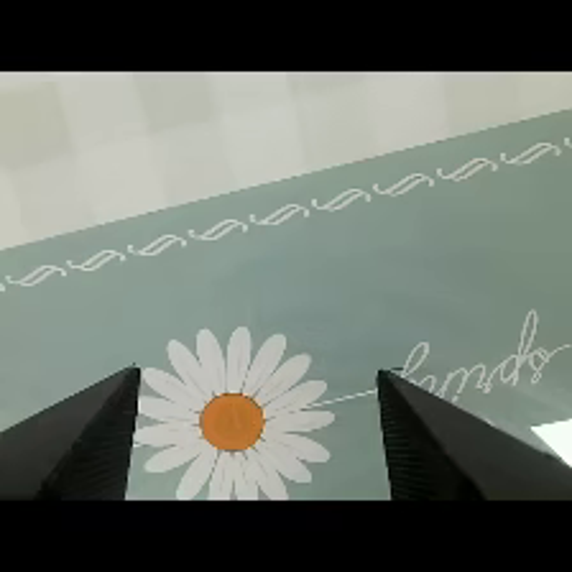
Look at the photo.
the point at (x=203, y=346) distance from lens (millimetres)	356
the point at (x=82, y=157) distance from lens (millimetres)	332
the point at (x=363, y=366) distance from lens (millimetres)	362
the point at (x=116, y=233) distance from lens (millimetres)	341
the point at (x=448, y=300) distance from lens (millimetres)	354
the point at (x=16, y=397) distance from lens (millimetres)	360
